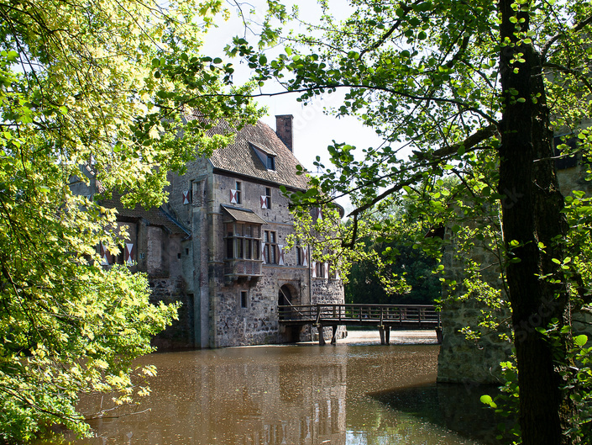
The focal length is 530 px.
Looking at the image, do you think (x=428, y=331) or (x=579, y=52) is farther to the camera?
(x=428, y=331)

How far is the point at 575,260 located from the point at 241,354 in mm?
19787

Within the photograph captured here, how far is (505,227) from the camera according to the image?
141 inches

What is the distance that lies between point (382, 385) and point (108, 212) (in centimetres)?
884

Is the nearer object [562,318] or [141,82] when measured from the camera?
[562,318]

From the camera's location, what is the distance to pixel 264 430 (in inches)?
330

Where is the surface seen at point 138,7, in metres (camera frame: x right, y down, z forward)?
(-1.81, -2.47, 6.10)

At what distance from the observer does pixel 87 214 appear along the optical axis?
5489 millimetres

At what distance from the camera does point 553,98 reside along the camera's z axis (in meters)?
4.91

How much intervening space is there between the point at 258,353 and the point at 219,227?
658 cm

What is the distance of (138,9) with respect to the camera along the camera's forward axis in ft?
20.1

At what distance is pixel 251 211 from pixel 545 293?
23.6 metres

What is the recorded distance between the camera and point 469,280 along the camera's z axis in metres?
4.49

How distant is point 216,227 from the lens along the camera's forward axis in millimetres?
25227

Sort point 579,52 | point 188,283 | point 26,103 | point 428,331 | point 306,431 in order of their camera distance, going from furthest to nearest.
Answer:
point 428,331
point 188,283
point 306,431
point 579,52
point 26,103

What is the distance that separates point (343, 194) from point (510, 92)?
46.5 inches

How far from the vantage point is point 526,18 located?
13.0ft

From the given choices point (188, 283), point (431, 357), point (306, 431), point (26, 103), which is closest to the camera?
point (26, 103)

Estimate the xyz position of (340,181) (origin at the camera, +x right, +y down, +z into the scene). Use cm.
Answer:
(27, -25, 330)

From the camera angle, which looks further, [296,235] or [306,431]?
[306,431]

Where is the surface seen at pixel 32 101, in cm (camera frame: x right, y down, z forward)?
(-216, -99, 429)

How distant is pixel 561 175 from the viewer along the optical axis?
9417 mm

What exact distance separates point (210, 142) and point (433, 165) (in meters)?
4.50
